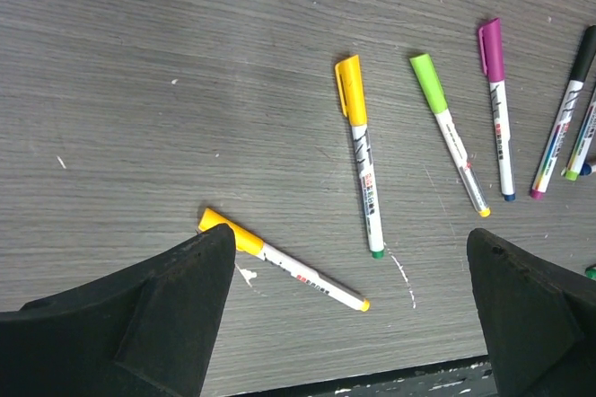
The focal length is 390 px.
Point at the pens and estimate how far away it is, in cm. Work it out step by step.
Pixel: (368, 190)
Opposite edges: (346, 58), (373, 256)
Size in the image = sqrt((373 - 346)**2 + (256 - 58)**2) = 200 px
Actual size ~ 13.8 cm
Depth = focal length * actual size / size in the image = 390 * 13.8 / 200 = 26.9 cm
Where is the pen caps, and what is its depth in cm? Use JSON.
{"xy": [351, 90], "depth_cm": 23.2}
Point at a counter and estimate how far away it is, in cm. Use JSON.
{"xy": [110, 74], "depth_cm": 19.2}
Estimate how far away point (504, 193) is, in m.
0.31
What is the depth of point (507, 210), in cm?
33.0
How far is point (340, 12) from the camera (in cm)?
22.6
